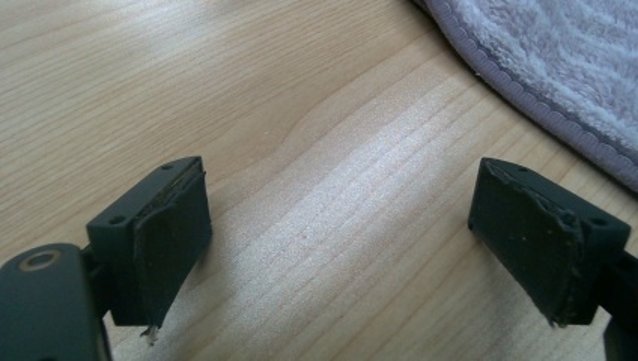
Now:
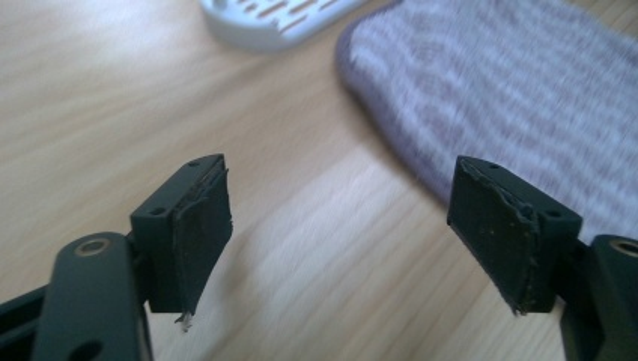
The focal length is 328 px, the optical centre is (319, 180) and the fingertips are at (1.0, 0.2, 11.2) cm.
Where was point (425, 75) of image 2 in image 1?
out of view
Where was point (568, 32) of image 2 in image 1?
out of view
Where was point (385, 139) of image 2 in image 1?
[443, 33]
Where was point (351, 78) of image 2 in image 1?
out of view
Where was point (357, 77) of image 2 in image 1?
out of view
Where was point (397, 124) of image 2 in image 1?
[457, 16]
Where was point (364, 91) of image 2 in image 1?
out of view
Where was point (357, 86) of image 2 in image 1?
out of view
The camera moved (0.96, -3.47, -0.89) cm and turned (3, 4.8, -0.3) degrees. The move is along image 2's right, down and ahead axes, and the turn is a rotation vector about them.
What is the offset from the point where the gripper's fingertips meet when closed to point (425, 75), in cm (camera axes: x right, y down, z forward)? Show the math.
Same point in image 1: out of view, so can't triangulate
Estimated depth ≈ 17.0 cm
Right of the camera = (x - centre x) × depth / focal length = (425 - 319) × 17.0 / 328 = 5.5 cm
Down from the camera = (y - centre y) × depth / focal length = (75 - 180) × 17.0 / 328 = -5.4 cm
Offset = (right, down, depth) - fingertips = (5.5, -5.4, 17.0) - (1.0, 0.2, 11.2) = (4.5, -5.6, 5.8) cm
Between the fingers? no
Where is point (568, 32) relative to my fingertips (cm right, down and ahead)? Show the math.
Same point in image 1: out of view, so can't triangulate
Estimated depth ≈ 19.9 cm
Right of the camera ≈ 15.3 cm
Down from the camera ≈ -9.1 cm
Offset = (right, down, depth) - fingertips = (15.3, -9.1, 19.9) - (1.0, 0.2, 11.2) = (14.3, -9.3, 8.7) cm
Between the fingers? no
